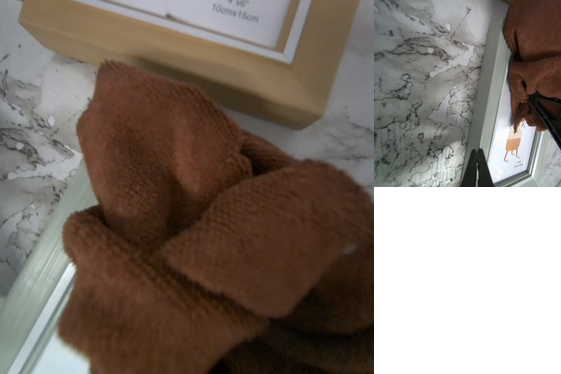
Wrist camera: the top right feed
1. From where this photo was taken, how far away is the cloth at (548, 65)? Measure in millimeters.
71 millimeters
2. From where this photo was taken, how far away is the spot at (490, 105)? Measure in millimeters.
88 millimeters
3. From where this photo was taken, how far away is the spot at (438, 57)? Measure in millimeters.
84 millimeters
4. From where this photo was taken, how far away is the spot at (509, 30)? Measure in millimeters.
80 millimeters
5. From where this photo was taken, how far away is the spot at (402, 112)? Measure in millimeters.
79 millimeters
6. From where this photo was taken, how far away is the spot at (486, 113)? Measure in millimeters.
87 millimeters
